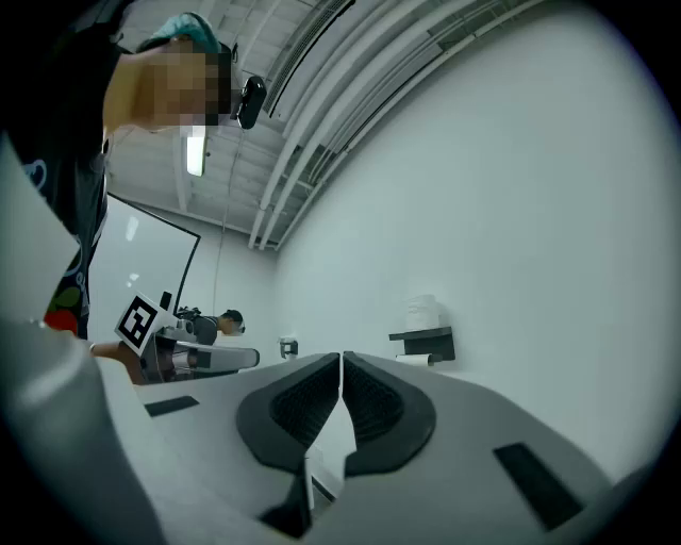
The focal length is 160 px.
- I want to know how far the spot at pixel (377, 258) is from the camera. Report lengths in meters.
= 0.73
- I want to know how far the spot at pixel (344, 176) is from the camera. Report lengths in meters.
= 1.24
- I want to know how far the spot at pixel (283, 308) is from the camera. Report lengths in meters.
= 1.63
- I want to know how far the spot at pixel (360, 246) is from the camera. Report lengths in meters.
= 0.85
- I want to know how far the spot at pixel (259, 177) is from the camera. Report lengths in meters.
= 1.63
- I want to know how far the spot at pixel (431, 134) is from the camera. Report lengths in meters.
= 0.60
- From the camera, how far is the spot at pixel (239, 181)? Report lengths in meters.
= 1.63
- The spot at pixel (360, 246) from the spot at pixel (283, 308), distance? Report lengths in meters.
= 1.19
